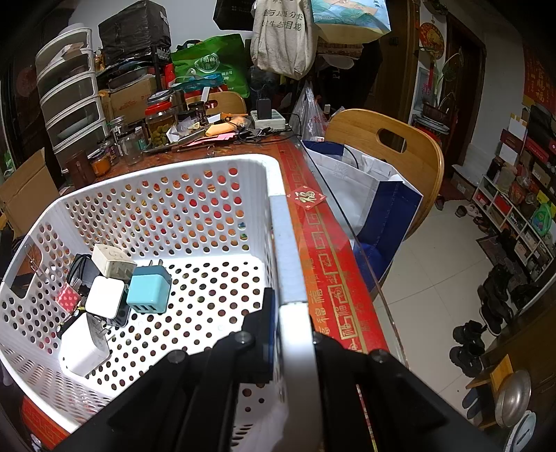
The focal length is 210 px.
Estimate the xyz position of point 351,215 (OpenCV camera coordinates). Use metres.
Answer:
(0.190, -0.059, 0.510)

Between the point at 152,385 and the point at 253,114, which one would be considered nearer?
the point at 152,385

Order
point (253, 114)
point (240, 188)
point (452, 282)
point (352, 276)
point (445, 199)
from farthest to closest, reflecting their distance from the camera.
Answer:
point (445, 199) → point (452, 282) → point (253, 114) → point (352, 276) → point (240, 188)

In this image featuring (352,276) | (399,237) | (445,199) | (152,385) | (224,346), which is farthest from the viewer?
(445,199)

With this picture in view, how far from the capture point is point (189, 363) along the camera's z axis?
0.070m

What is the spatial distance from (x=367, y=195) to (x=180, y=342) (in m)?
0.458

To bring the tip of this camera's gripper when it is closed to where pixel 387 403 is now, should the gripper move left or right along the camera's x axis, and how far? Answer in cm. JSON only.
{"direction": "right", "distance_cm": 3.6}

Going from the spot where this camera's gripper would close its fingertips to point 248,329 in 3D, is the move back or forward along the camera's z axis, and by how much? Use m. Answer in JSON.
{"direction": "back", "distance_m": 0.037}

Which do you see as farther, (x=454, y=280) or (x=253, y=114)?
(x=454, y=280)

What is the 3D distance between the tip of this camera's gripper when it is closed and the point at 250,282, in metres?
0.103

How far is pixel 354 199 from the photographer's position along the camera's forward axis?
481mm

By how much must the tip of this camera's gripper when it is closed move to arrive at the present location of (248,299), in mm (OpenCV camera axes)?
(-29, 26, 86)

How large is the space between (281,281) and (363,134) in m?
0.607

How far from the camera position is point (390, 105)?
159.6 cm

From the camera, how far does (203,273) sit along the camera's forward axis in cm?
23.8

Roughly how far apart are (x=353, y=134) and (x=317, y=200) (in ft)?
1.188

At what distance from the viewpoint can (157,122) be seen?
1.703ft

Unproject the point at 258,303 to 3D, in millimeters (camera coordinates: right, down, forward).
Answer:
(-18, 66, 213)

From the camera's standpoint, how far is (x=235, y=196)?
20.7 centimetres

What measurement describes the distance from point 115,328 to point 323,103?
3.158 feet

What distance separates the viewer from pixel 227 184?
19.8 cm

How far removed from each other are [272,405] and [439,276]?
146.7 cm

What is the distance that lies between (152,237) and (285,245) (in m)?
0.198

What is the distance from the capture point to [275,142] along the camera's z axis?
55.4 cm

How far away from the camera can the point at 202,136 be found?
551mm

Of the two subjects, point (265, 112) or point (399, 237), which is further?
point (265, 112)

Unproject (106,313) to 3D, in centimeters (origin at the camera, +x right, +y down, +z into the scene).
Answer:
(-17.0, 7.4, 15.5)
